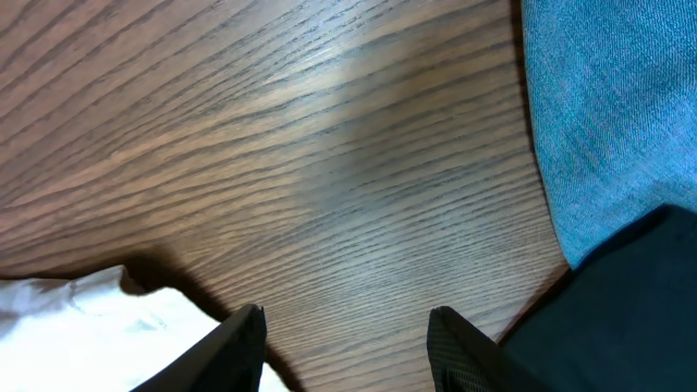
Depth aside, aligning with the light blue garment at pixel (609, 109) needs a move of 4.1 in right and 1.7 in up.
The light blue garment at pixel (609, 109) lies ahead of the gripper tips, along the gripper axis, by 2.7 in.
